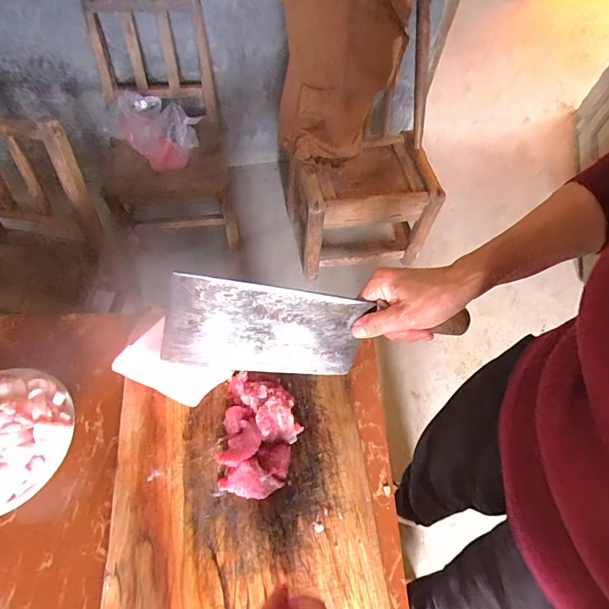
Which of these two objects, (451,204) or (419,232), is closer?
(419,232)

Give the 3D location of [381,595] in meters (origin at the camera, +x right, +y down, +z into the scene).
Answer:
(0.075, 0.285, 0.394)

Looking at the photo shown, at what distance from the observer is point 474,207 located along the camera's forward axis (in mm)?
1514

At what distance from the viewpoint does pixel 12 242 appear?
0.999 m

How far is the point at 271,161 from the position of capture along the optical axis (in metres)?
1.558

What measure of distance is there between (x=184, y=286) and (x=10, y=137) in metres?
0.701

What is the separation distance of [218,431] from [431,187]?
36.91 inches

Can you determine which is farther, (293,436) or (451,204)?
(451,204)

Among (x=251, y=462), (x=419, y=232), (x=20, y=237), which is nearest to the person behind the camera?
(x=251, y=462)

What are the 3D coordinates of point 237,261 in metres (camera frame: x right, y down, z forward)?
(-0.235, -0.150, 1.413)

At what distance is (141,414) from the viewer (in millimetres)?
472

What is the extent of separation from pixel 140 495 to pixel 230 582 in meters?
0.128

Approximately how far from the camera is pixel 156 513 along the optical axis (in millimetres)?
421

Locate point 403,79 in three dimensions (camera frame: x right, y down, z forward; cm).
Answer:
(32.9, -74.7, 133.3)

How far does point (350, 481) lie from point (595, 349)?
0.305 metres

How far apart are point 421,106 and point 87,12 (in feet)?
2.915

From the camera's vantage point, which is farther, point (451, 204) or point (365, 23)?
point (451, 204)

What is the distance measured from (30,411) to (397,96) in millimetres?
1411

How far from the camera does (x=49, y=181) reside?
0.859m

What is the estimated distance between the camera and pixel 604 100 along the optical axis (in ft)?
5.056

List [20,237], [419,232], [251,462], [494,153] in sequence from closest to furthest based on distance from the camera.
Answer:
[251,462] < [20,237] < [419,232] < [494,153]

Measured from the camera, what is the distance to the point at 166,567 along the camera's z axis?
40.1 cm

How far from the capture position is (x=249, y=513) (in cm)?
42.5
